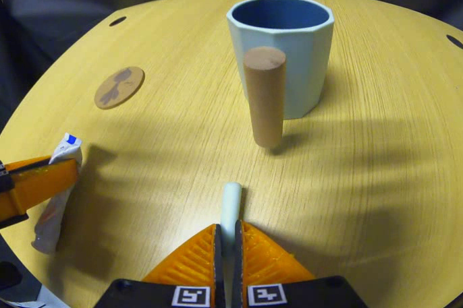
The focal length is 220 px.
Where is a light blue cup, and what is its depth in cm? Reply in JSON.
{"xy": [306, 65], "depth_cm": 12.9}
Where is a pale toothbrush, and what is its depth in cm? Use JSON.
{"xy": [231, 201], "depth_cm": 14.5}
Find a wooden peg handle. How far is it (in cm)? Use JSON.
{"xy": [264, 92], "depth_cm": 10.5}
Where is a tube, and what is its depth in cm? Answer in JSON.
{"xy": [54, 206], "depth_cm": 15.3}
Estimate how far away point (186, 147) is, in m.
0.192
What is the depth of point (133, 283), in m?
0.060
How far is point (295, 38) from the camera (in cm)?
10.9
